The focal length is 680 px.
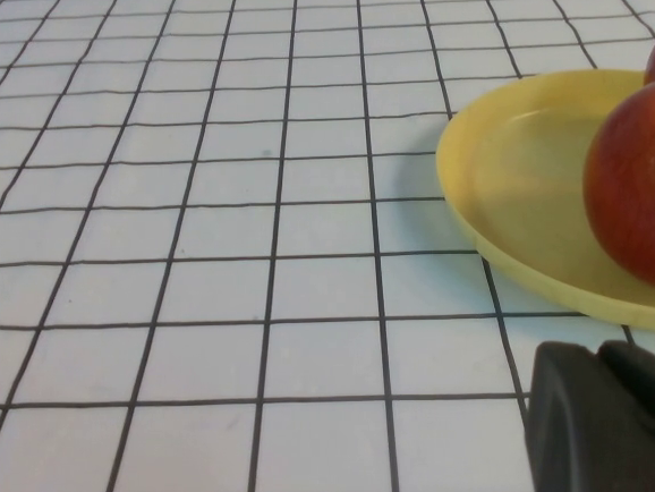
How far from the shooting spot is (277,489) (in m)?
0.226

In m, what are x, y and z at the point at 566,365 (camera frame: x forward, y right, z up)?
(0.100, 0.035, -0.017)

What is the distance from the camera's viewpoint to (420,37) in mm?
467

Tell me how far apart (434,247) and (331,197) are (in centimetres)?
6.2

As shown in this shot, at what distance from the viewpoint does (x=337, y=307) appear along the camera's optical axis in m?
0.285

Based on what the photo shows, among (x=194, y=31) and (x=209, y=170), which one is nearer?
(x=209, y=170)

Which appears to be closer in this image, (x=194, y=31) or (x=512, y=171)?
(x=512, y=171)

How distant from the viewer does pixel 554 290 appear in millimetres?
264

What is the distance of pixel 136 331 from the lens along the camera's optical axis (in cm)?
28.2

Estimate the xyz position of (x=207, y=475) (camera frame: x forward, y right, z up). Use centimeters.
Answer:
(23.1, -4.0, -7.7)

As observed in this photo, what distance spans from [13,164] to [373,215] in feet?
0.667

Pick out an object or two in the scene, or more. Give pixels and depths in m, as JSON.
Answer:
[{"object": "yellow plate", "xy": [510, 183], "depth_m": 0.338}, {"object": "apple", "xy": [644, 183], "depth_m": 0.244}]

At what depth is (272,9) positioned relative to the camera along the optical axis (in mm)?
516

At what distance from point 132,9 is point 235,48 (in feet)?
0.373

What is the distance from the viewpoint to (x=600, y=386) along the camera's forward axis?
0.306 feet

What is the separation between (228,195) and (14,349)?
0.404 ft

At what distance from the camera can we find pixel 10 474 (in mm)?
236

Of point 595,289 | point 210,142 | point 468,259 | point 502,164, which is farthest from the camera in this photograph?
point 210,142
